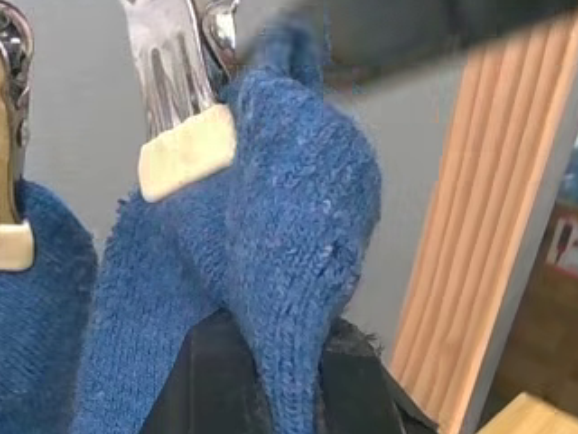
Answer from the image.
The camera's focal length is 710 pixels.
> Is the surface at (170, 250) at less than 250 millimeters from the camera? Answer yes or no.
Yes
> Compute the depth of the surface at (186, 228) in camera coordinates. Report lengths in millimeters. No need to be exact.
About 104 millimeters
> Report the depth value at the surface at (116, 293). Report lengths in millimeters. No need to be exact.
About 111 millimeters
> Which object has the greater depth, the surface at (362, 425) or the surface at (4, 364)?
The surface at (4, 364)
> If I drew a straight line from the surface at (4, 364) to the surface at (186, 228), how long would it be (millimeters)? No need to be exact.
About 65 millimeters
